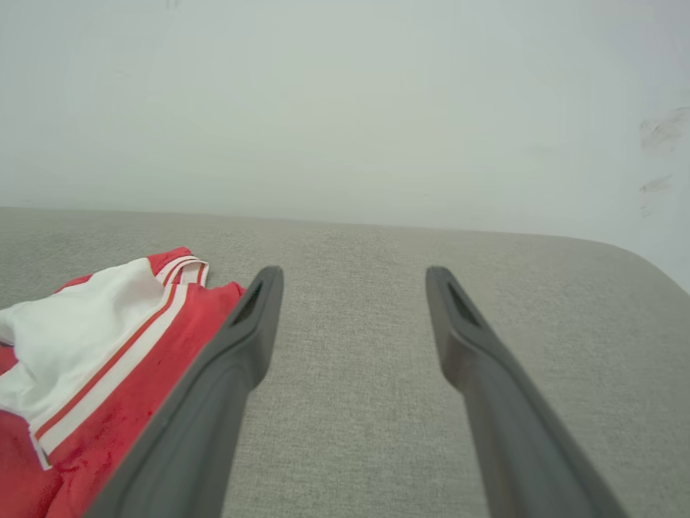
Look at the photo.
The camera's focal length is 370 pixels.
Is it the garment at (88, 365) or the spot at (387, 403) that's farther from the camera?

spot at (387, 403)

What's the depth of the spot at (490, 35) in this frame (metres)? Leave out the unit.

0.492

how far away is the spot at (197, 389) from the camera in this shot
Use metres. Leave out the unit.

0.069

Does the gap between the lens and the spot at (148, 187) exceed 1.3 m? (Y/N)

N.

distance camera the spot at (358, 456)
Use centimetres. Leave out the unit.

21.3

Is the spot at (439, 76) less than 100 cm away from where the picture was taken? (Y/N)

Y.

